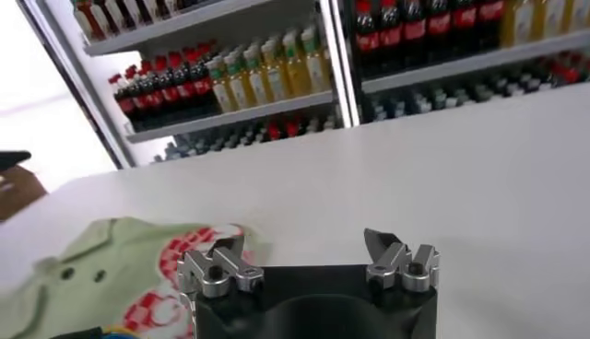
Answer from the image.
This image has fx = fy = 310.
Give me the depth of the point at 570,55.
~102.1 centimetres
200 centimetres — is the point at 464,67 closer than that to the camera? Answer yes or no.
yes
Given the point at 45,122 and the point at 210,210, return the one closer to the camera.
the point at 210,210
Checking: how far is the shirt at pixel 102,268 from the point at 210,210?
~15.1 centimetres
How far back from the lens is the shirt at pixel 102,268?
~38.5 centimetres
Estimate how far the point at 519,148 lies from the point at 464,67 in the physical scene.
~68.2 centimetres
From the camera, how far is the point at 264,47?
~104.2 centimetres
